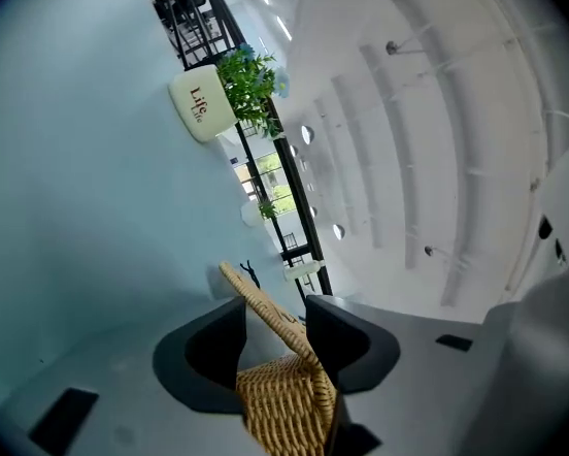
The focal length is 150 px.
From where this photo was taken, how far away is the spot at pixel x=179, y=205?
14.1 centimetres
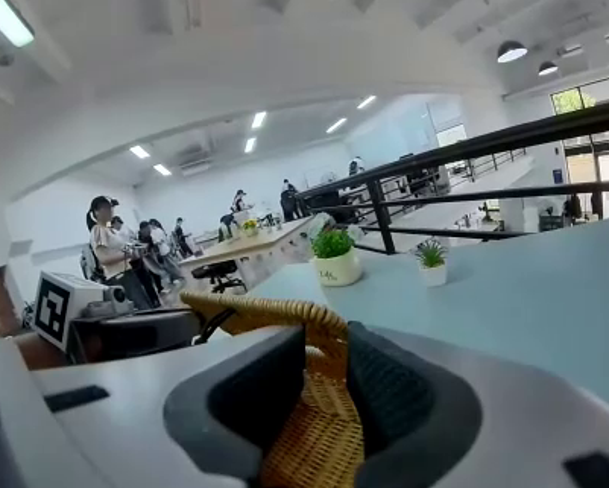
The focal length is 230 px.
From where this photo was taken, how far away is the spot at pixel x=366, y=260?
66.3 centimetres
